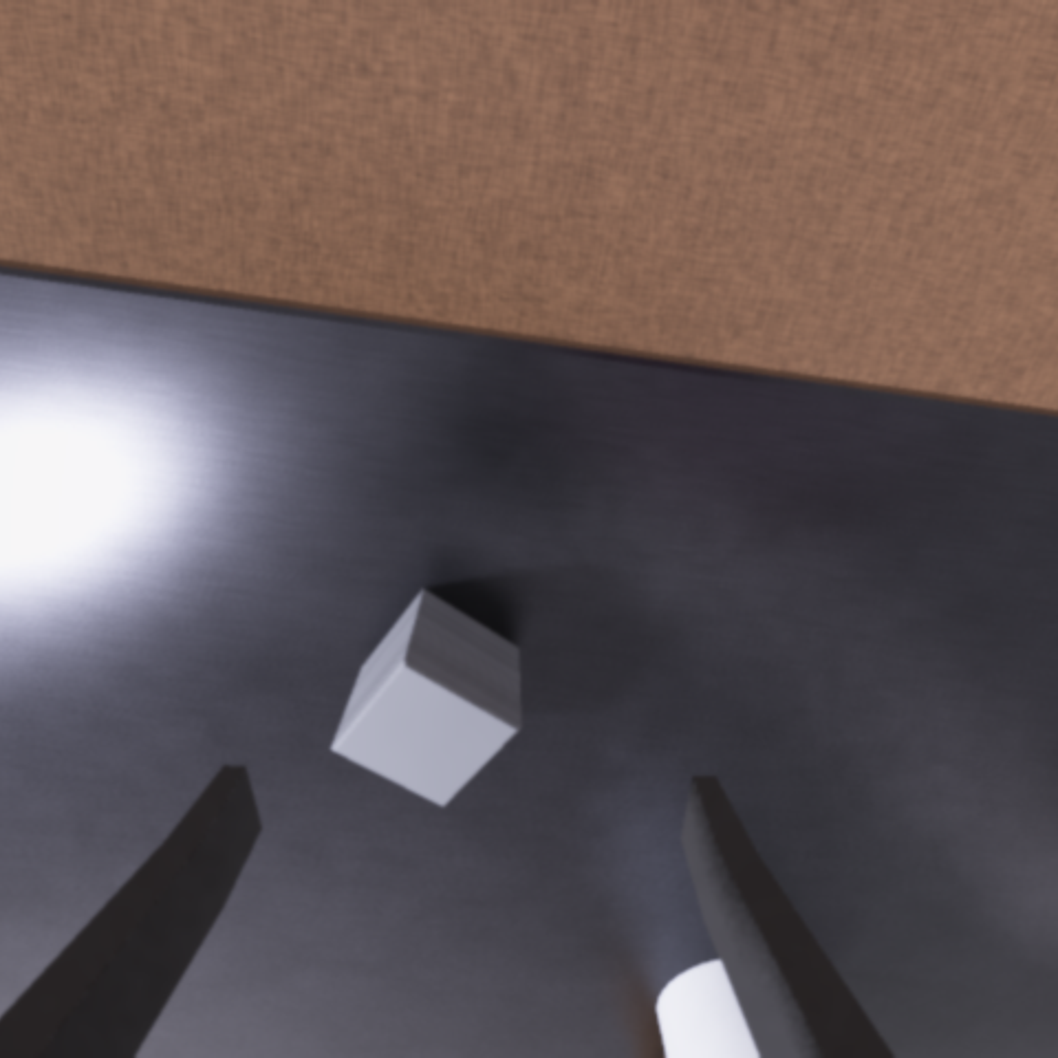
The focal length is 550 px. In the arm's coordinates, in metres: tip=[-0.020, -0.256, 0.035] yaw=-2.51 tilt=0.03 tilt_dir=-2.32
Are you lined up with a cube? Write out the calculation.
Cube: at (433, 702)
Going straight down, the gripper lands at: (483, 594)
Offset right in the image ≈ -0.013 m
Offset up in the image ≈ -0.011 m
Image right, in the arm's axes = (cos(yaw), sin(yaw)) = (cos(-2.51), sin(-2.51)) = (-0.807, -0.590)
Image up, in the arm's axes = (-sin(yaw), cos(yaw)) = (0.590, -0.807)
Move = offset right × image right + offset up × image up = -0.013 × (-0.807, -0.590) + (-0.011) × (0.590, -0.807) = (0.004, 0.017) m
Goal = tip + move = (-0.020, -0.256) + (0.004, 0.017) = (-0.016, -0.239) m
Distance to move = √(0.004² + 0.017²) = 0.017 m
Lined up (within 0.02 m)? 0.017 < 0.02, so yes
